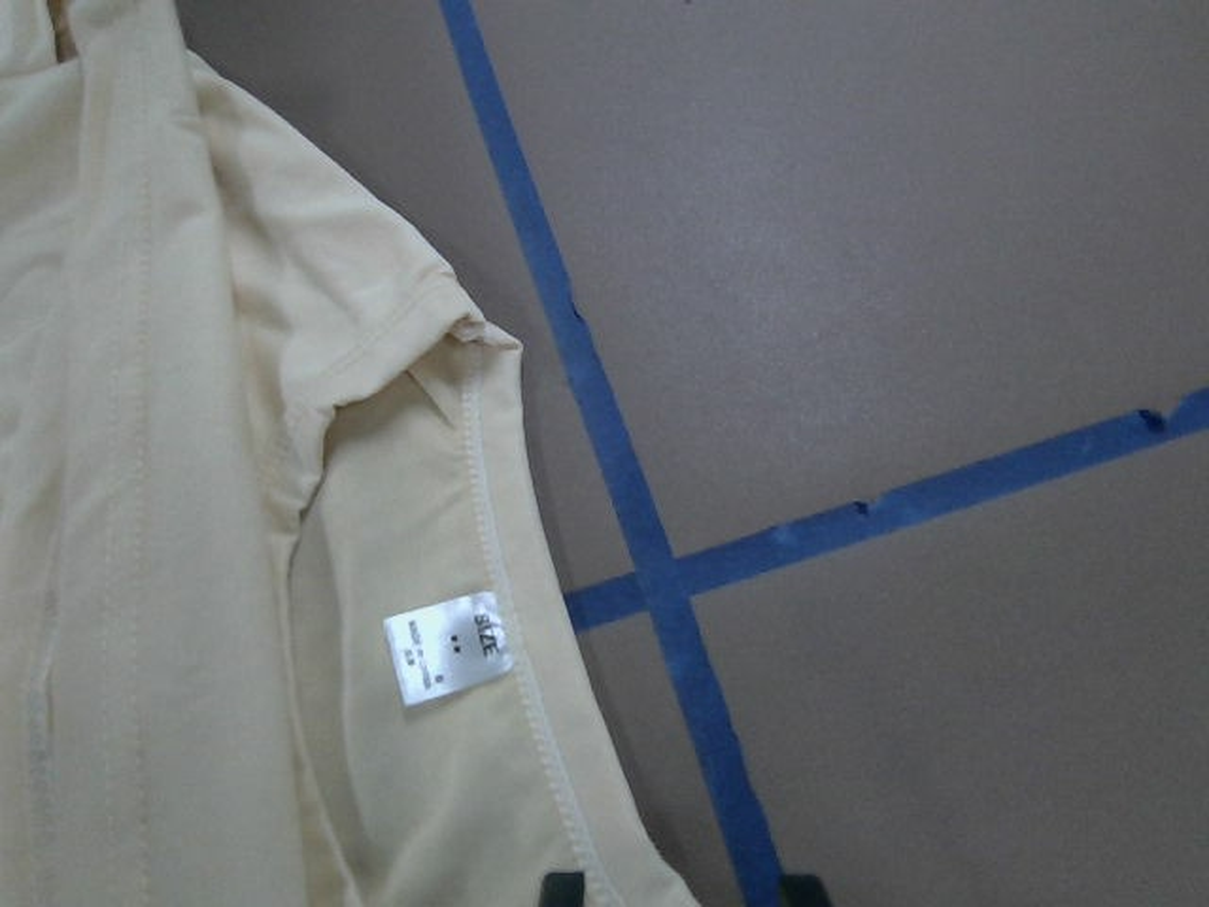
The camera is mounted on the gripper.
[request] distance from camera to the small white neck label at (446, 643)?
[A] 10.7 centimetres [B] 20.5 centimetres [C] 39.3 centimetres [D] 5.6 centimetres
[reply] B
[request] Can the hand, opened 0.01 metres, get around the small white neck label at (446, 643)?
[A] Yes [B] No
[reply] B
